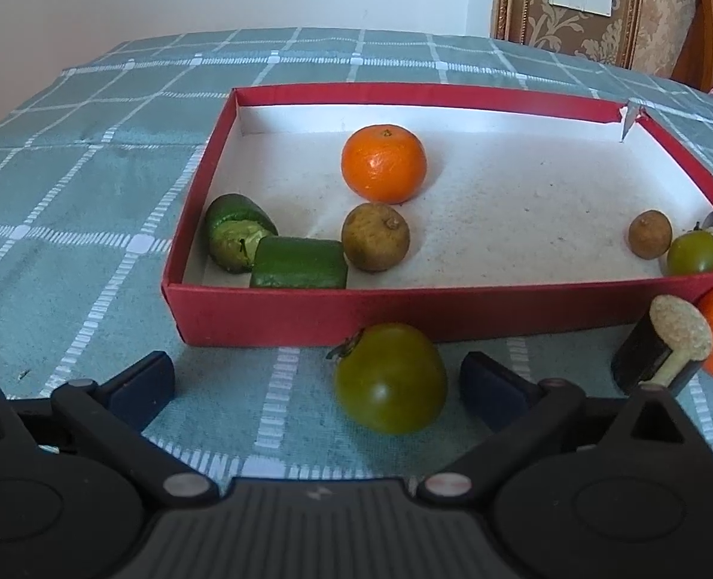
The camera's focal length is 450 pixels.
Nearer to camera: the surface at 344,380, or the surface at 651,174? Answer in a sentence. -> Of the surface at 344,380 and the surface at 651,174, the shallower in depth is the surface at 344,380.
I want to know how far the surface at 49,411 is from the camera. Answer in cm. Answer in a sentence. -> The surface at 49,411 lies at roughly 8.0 cm from the camera.
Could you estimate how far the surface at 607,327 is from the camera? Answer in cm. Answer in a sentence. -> From the lens, the surface at 607,327 is about 17.7 cm away.
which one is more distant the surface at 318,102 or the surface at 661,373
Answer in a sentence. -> Of the surface at 318,102 and the surface at 661,373, the camera is farther from the surface at 318,102.
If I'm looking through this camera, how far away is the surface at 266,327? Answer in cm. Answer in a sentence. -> The depth of the surface at 266,327 is 15.2 cm.
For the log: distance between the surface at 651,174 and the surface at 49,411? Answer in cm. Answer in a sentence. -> The surface at 651,174 and the surface at 49,411 sit about 37.4 cm from each other.
